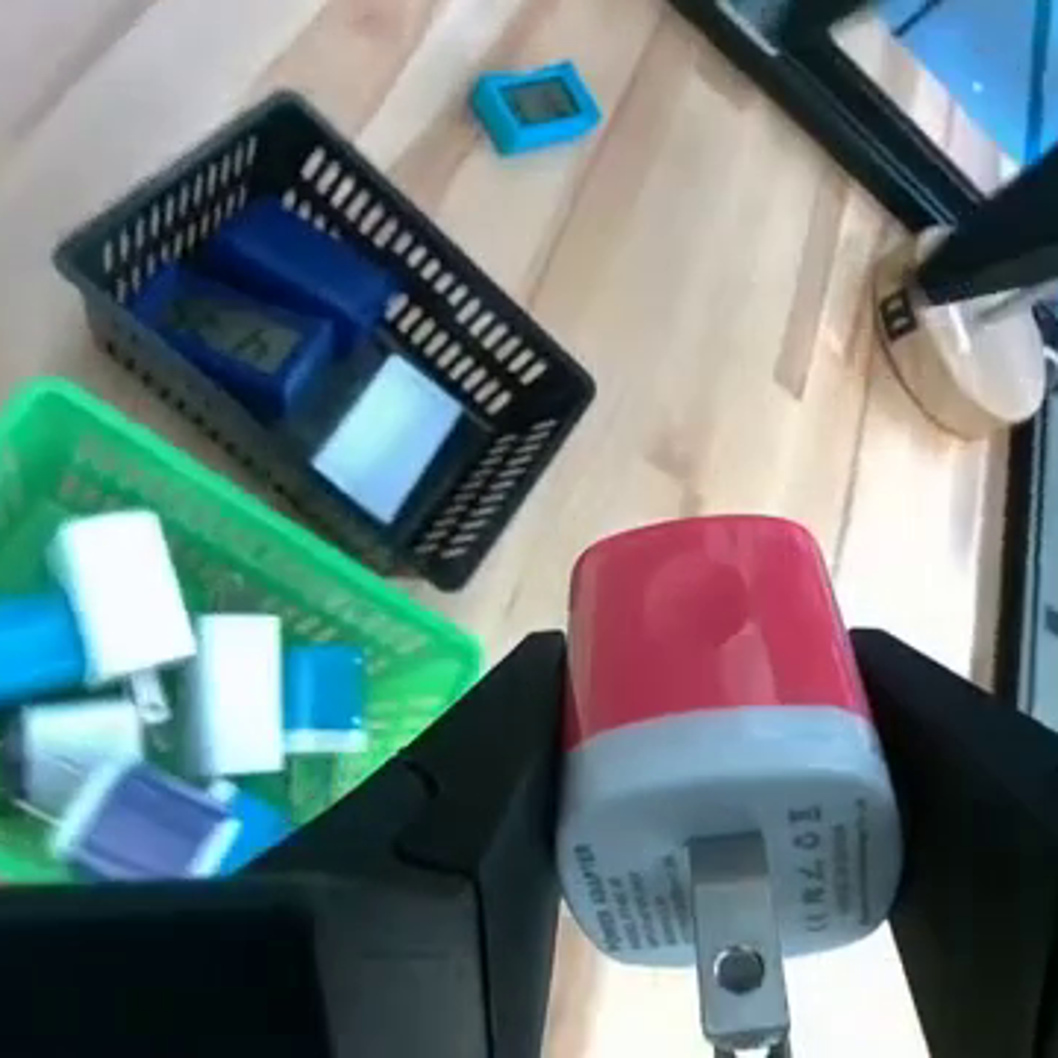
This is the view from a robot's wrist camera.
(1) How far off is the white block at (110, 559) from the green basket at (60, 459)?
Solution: I get 0.036 meters.
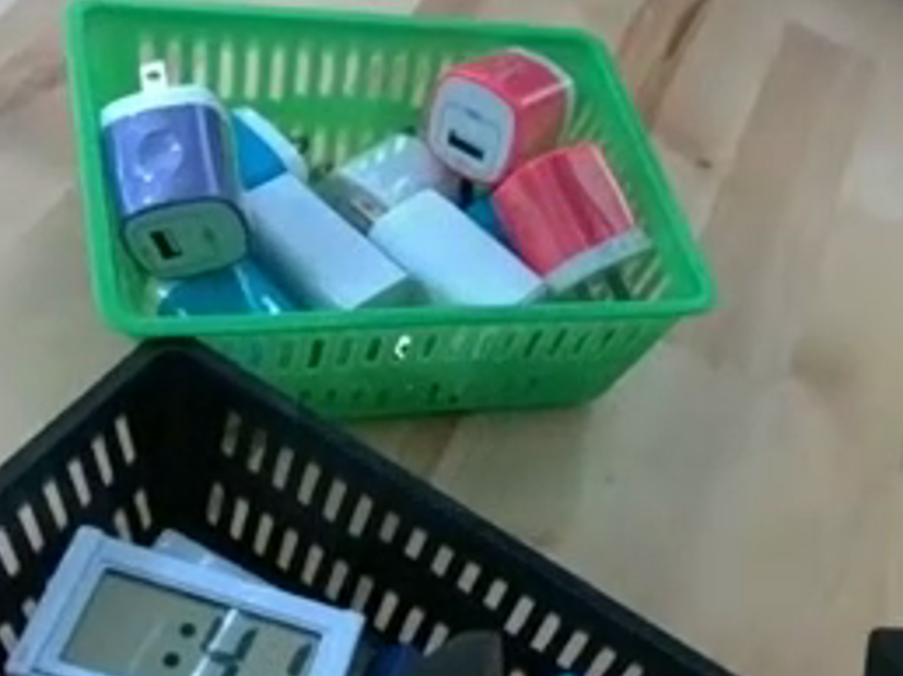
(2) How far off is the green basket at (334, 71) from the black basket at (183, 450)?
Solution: I get 0.130 meters.
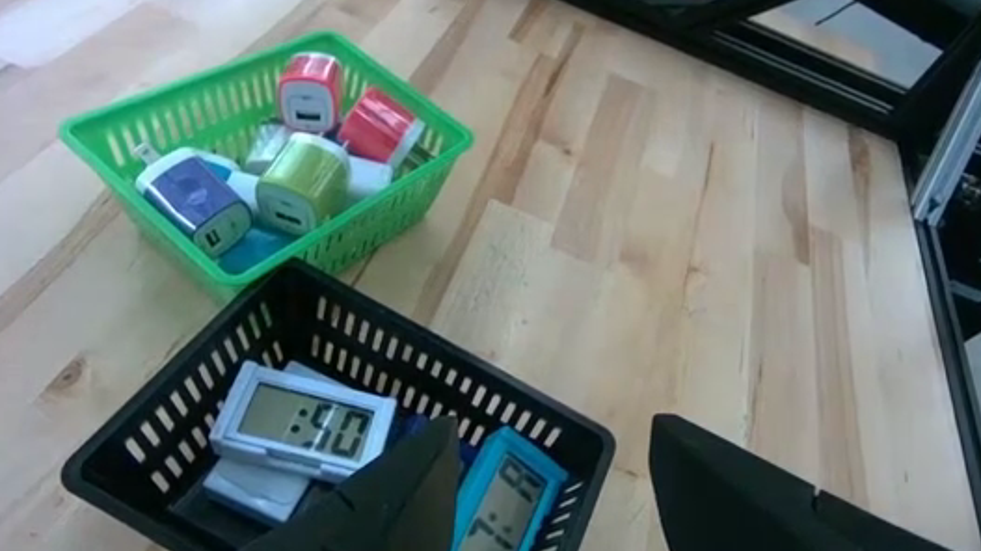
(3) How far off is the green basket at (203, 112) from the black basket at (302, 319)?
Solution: I get 0.128 meters.
